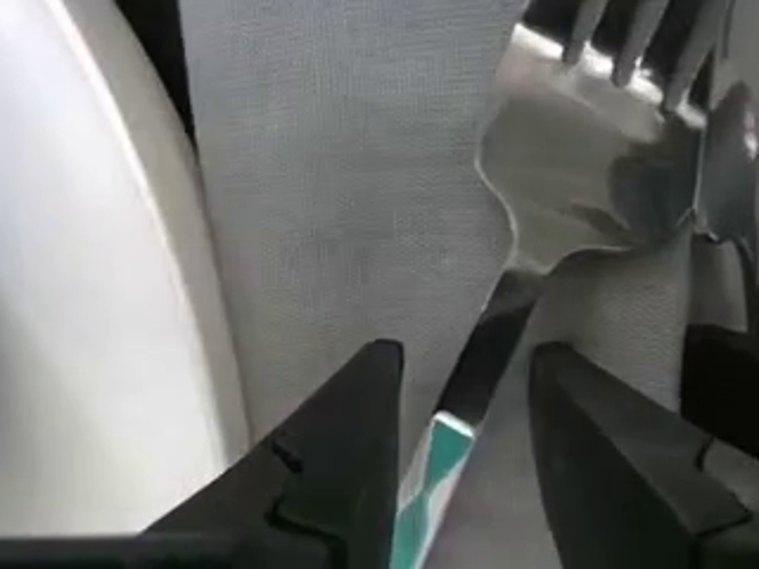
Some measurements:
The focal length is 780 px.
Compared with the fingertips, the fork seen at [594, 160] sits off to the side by 1.3 cm to the right.
